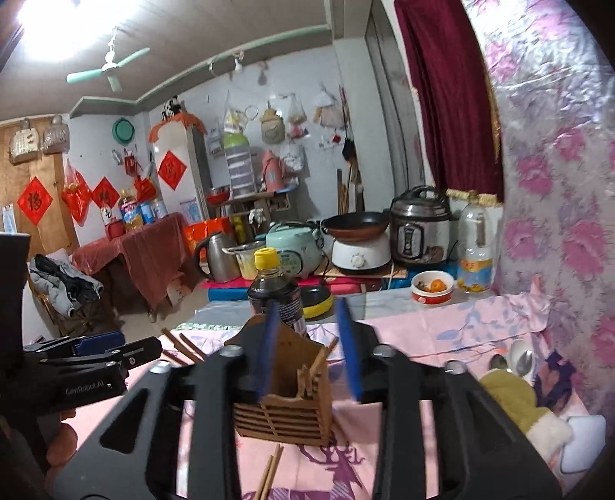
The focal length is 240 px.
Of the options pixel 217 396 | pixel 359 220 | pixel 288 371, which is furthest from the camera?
pixel 359 220

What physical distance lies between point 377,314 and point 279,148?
2.07 metres

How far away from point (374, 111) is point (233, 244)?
174.3 centimetres

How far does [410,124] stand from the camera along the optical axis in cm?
181.8

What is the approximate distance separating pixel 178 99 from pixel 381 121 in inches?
93.99

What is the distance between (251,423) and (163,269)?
71.90 inches

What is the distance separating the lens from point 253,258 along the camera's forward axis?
96.9 centimetres

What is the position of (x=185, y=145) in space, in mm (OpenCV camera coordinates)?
(-1259, -1023, 2033)

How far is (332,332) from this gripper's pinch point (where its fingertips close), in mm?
433

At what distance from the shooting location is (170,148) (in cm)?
205.7

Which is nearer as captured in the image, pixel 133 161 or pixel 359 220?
pixel 359 220

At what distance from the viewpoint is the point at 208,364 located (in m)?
0.07

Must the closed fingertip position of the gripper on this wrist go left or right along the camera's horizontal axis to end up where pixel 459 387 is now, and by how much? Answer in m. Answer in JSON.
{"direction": "right", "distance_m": 0.051}

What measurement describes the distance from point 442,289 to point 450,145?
1.840 feet

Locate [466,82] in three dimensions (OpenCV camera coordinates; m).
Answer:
(0.423, -0.435, 0.410)

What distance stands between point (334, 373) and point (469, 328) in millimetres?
312

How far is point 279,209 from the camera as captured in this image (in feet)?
7.16

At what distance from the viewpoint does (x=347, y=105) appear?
1951 millimetres

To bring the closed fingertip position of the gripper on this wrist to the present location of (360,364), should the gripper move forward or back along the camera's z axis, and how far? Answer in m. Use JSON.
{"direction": "back", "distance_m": 0.052}

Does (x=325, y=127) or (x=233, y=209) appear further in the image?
(x=233, y=209)

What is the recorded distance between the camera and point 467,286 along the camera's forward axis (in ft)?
1.75

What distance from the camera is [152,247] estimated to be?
1.59 m

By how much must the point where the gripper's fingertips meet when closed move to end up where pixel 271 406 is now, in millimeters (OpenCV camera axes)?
(-46, 162, 113)

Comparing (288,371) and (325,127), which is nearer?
(288,371)

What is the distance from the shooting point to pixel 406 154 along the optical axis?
1905 millimetres

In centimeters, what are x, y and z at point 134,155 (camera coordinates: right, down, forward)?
(-222.5, -115.7, 226.5)

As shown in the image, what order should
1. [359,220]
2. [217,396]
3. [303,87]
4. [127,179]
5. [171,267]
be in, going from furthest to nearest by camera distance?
1. [127,179]
2. [303,87]
3. [171,267]
4. [359,220]
5. [217,396]
